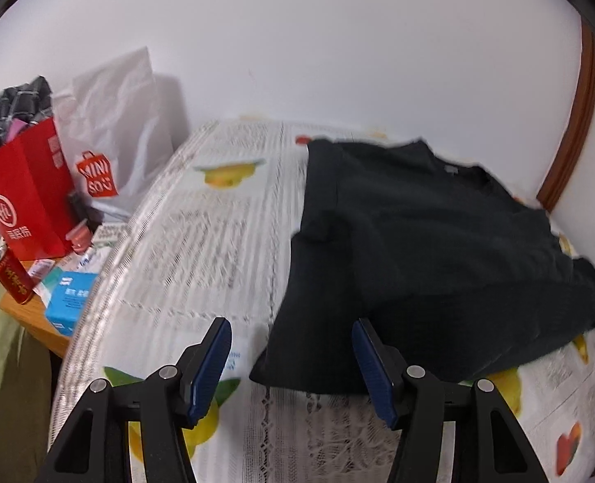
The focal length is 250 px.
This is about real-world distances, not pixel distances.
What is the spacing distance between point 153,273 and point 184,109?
15.69 inches

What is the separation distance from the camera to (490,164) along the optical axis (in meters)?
0.481

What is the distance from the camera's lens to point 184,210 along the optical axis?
8.87 inches

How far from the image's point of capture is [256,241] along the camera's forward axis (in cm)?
21.2

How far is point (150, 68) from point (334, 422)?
527 mm

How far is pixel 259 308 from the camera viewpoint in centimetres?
16.7

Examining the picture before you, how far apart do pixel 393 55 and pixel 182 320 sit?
0.517 m

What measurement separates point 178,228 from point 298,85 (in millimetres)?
355

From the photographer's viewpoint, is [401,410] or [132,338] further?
[132,338]

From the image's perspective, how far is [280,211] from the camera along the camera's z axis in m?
0.246

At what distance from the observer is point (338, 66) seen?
1.230ft

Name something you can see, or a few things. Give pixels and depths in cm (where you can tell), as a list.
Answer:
- fruit-print tablecloth (213, 260): 19.0 cm
- black sweatshirt (418, 240)
- red can (12, 276)
- red paper bag (28, 203)
- white shopping bag (119, 137): 32.2 cm
- blue box (69, 297)

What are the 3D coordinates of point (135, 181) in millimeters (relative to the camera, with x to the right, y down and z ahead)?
(-293, -115, 381)

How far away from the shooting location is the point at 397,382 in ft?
0.217

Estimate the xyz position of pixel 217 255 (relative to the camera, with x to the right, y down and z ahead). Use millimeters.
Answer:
(-64, 11, 195)

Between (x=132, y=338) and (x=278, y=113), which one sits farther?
(x=278, y=113)

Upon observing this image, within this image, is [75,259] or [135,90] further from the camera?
[75,259]

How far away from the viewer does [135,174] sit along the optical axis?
0.377 m
